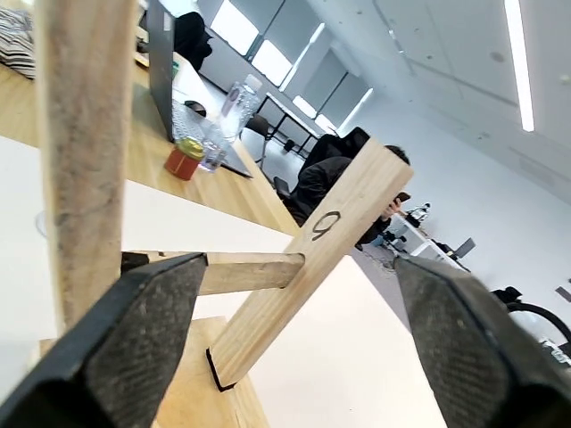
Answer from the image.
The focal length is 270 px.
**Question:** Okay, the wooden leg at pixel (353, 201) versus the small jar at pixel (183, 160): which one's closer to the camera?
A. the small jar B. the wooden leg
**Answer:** B.

